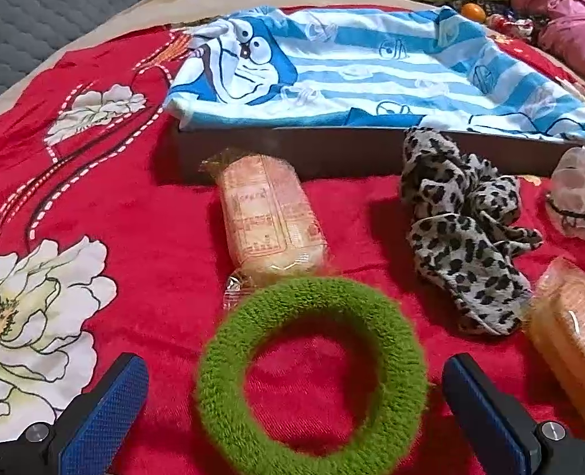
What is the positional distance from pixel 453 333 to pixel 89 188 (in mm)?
220

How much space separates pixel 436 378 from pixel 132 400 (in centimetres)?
10.7

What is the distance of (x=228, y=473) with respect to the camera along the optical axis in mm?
99

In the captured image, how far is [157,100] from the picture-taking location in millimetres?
293

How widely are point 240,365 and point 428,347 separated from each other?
0.072 m

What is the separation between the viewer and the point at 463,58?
334mm

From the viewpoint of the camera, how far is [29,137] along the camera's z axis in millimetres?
244

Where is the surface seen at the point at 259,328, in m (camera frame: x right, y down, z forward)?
(-0.011, 0.031, 0.116)

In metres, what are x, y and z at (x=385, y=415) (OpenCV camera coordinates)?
(0.027, 0.052, 0.091)

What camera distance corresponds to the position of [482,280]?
0.125 metres

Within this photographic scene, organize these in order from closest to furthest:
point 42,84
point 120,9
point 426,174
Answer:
point 426,174 < point 42,84 < point 120,9

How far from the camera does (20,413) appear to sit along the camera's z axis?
0.335ft

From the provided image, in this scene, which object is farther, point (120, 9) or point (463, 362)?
point (120, 9)

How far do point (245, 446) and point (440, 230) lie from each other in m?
0.111

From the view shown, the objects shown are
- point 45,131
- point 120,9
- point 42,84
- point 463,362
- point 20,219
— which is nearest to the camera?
point 463,362

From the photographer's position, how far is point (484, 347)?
0.121 metres

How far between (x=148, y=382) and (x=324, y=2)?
77.7 centimetres

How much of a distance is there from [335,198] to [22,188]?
0.215 m

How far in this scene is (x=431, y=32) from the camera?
0.345 m

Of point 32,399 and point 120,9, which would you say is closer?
point 32,399

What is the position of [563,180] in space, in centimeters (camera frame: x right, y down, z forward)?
(17.0, -3.8, 17.2)

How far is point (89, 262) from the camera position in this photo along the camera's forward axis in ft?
0.516

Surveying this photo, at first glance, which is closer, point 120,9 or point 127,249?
point 127,249
